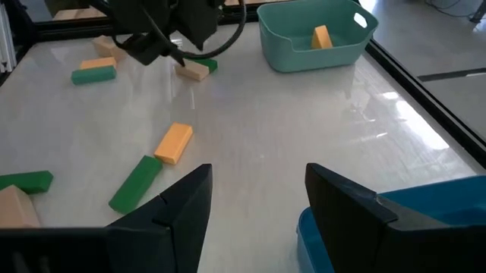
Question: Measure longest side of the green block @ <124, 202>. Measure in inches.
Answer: approx. 3 inches

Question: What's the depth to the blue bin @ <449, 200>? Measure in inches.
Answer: approx. 10 inches

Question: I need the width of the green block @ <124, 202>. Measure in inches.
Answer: approx. 1 inch

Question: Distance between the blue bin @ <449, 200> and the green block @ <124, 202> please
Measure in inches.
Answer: approx. 14 inches

